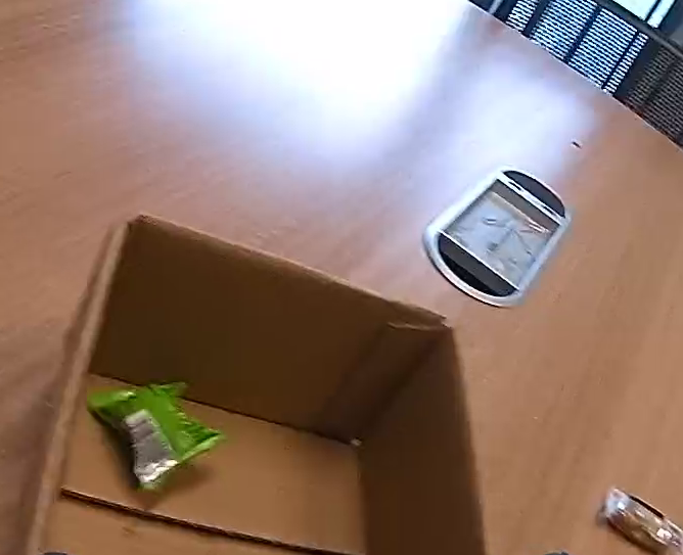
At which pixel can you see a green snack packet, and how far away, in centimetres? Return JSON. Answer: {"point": [153, 434], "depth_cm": 31}
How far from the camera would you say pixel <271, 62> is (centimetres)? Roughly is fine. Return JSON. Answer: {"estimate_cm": 72}
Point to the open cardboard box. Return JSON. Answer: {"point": [419, 516]}
